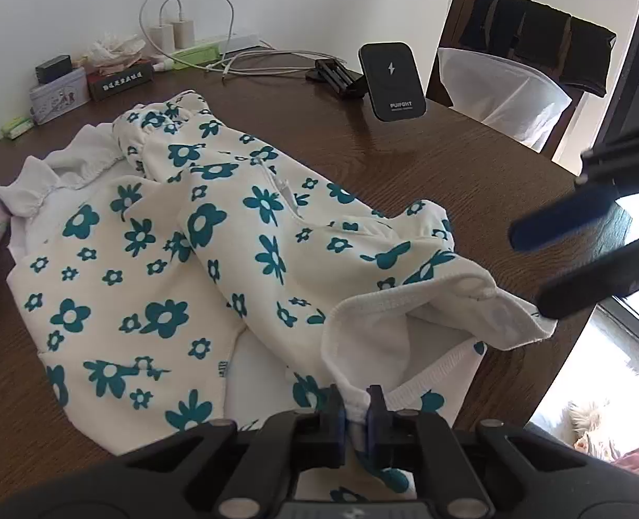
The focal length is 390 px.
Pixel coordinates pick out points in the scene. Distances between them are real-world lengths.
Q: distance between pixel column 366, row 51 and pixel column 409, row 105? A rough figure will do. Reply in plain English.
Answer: From pixel column 366, row 51 to pixel column 409, row 105 it is 7 centimeters.
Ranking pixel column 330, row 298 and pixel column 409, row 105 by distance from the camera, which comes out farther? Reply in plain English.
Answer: Ranking pixel column 330, row 298 and pixel column 409, row 105 by depth, the farther comes out as pixel column 409, row 105.
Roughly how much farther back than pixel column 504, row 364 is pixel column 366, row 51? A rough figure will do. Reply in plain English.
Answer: Depth-wise, pixel column 366, row 51 exceeds pixel column 504, row 364 by 16 centimeters.
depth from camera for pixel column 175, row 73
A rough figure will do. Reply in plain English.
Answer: In this image, the depth of pixel column 175, row 73 is roughly 59 centimeters.
